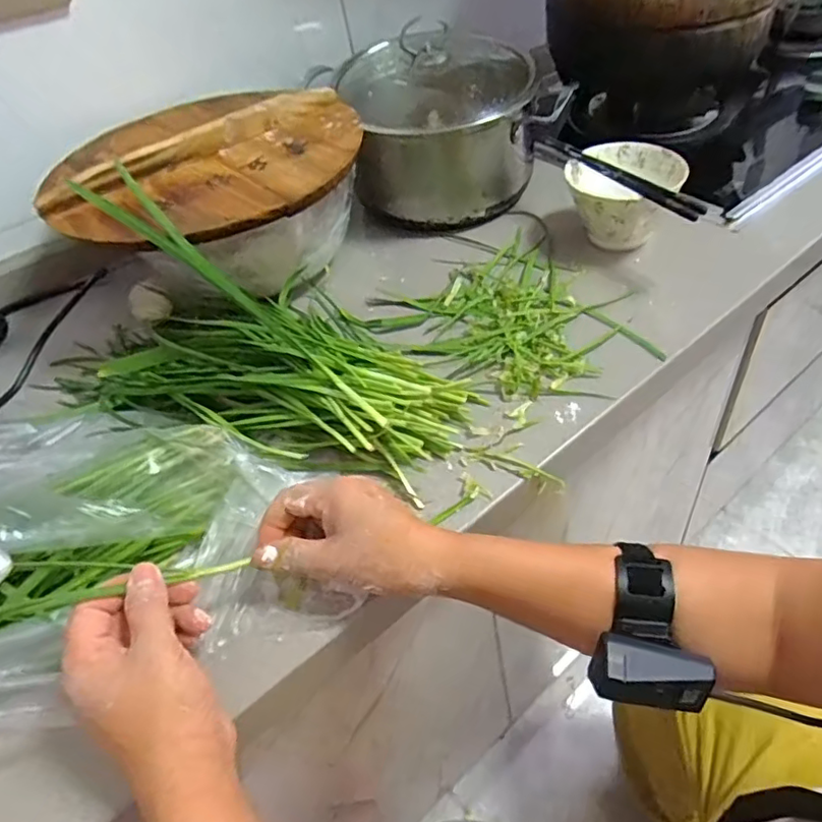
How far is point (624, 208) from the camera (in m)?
0.607
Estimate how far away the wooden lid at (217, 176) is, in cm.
56.6
